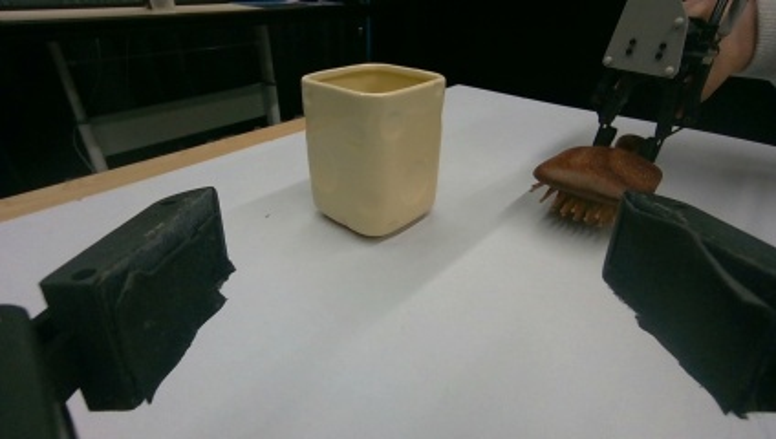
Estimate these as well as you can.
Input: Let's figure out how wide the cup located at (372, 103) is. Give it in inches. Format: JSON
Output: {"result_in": 3.8}
